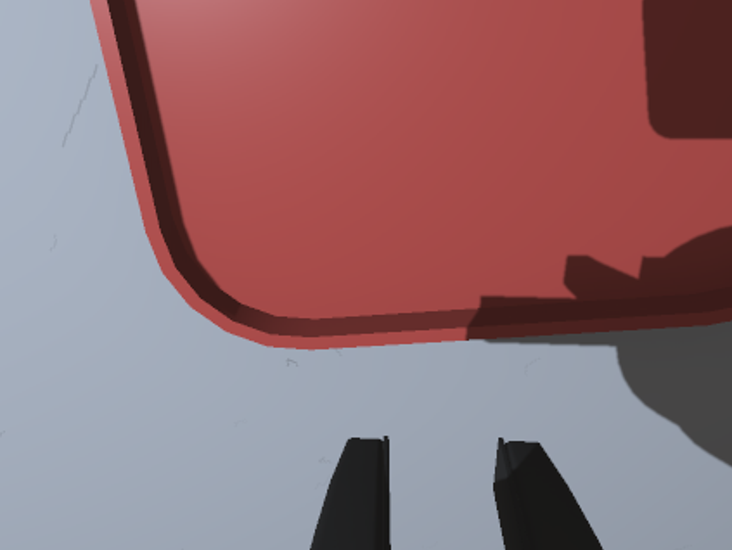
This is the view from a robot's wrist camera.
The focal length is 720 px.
- From where the camera sits, does the tray at (495,75) lie nearer than the point at (457,403)?
= Yep.
- From where the camera sits, does the point at (597,396) lie nearer than the point at (127,102)?
= Nope.
- Tell me the distance between the camera and the point at (670,38). Report lengths in cm. Digits only.
= 20.2
